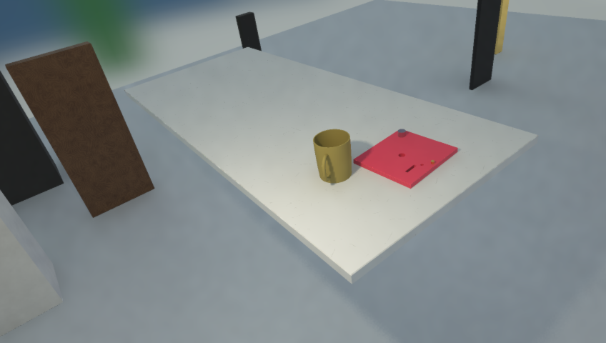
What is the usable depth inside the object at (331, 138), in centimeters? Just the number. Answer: 11
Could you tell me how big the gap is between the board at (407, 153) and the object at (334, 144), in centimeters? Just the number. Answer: 2
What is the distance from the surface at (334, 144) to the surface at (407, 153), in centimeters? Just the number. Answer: 21
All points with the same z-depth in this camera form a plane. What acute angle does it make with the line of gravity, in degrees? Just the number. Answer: 34
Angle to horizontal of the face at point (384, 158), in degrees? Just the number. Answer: 0
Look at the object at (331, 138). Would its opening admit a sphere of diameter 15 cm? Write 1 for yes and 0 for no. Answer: 0
